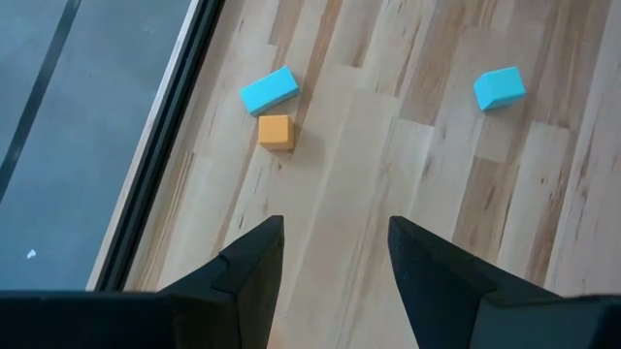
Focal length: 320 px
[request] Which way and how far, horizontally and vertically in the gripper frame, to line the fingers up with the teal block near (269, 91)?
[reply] Aligning the claw with the teal block near (269, 91) in the tool frame takes 5.8 cm to the left and 2.6 cm up.
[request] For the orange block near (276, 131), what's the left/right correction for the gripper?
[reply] With respect to the gripper tips, the lateral displacement of the orange block near (276, 131) is 4.8 cm to the left.
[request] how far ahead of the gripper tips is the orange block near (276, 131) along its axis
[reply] The fingertips would draw level with the orange block near (276, 131) after a forward move of 21.9 cm.
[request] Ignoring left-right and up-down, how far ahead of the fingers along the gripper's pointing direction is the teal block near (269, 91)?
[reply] The along-axis distance from the fingertips to the teal block near (269, 91) works out to 25.7 cm.
